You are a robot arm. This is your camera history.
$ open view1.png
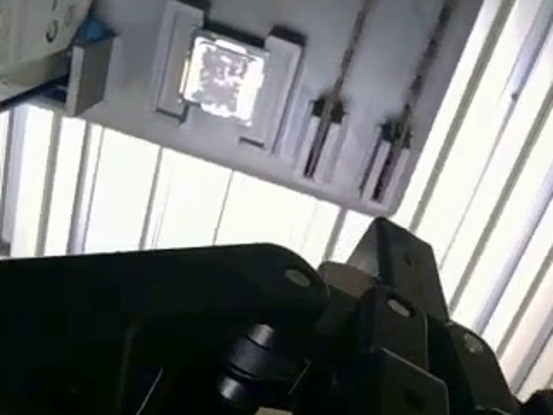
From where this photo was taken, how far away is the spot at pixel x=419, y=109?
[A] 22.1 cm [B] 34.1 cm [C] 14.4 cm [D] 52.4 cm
[B]
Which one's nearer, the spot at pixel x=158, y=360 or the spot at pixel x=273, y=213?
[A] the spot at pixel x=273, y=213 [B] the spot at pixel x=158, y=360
[B]
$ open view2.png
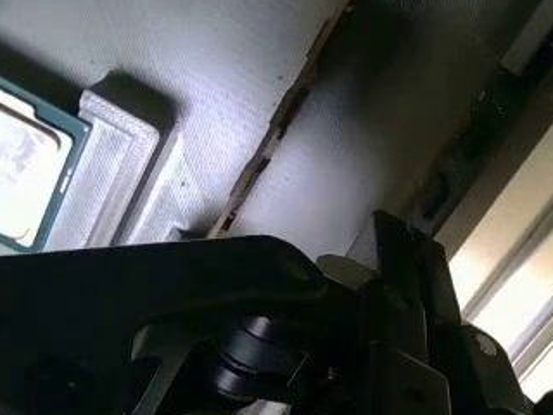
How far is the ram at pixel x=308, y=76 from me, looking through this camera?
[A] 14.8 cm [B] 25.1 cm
[A]
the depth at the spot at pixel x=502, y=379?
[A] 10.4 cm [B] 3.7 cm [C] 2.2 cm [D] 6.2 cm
[A]
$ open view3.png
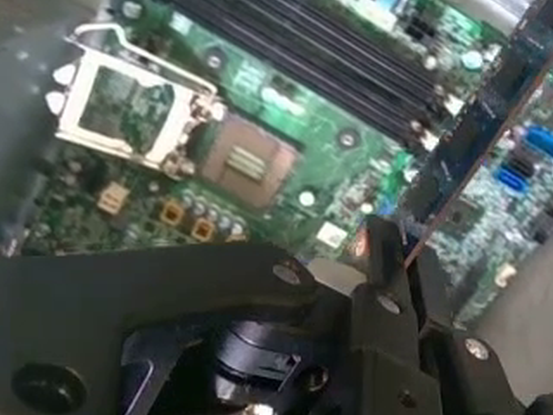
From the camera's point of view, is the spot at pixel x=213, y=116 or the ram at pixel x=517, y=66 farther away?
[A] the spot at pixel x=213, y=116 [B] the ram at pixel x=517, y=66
[A]
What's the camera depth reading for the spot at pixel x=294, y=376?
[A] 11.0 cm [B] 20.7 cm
[A]
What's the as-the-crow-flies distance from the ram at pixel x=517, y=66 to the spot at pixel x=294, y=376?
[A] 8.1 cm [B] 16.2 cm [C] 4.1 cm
[A]
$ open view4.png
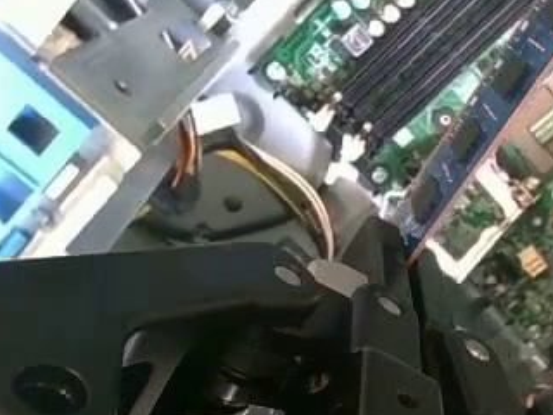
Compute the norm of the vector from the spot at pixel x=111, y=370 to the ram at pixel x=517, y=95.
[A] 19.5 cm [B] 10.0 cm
[B]
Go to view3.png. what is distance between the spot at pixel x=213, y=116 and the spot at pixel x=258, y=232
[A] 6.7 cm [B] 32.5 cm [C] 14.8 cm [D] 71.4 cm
[A]
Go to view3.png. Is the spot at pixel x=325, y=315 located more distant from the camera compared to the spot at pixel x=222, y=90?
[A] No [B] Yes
[A]
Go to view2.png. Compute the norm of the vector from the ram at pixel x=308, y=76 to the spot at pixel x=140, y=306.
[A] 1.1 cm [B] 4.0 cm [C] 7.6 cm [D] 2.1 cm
[C]
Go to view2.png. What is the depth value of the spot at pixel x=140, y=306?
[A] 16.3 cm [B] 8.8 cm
[B]
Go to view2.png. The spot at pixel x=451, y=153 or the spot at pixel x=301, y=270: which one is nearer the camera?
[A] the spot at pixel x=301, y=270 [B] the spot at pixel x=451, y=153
[A]
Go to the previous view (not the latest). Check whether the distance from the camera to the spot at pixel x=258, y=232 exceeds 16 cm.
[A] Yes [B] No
[A]
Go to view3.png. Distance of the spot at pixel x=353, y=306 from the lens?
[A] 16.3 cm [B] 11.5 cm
[B]
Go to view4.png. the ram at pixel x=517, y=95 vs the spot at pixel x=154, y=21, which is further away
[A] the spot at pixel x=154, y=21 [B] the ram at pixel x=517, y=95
[A]
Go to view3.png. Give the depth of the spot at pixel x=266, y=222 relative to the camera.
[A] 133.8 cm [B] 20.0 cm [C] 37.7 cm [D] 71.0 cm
[C]
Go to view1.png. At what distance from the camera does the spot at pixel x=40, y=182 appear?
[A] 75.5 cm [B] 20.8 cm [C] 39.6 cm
[C]
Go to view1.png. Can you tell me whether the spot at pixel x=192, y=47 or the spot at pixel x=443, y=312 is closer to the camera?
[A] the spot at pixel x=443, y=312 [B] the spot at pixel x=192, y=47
[A]
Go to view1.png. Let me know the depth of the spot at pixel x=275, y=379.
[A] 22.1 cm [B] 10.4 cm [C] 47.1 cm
[B]
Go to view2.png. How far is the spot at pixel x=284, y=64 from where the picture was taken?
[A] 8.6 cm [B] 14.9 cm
[B]
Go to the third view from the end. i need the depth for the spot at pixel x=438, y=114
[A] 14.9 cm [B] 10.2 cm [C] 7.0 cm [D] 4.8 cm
[A]
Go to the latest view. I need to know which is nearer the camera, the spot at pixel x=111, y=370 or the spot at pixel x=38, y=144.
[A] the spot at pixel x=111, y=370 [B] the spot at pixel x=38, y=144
[A]
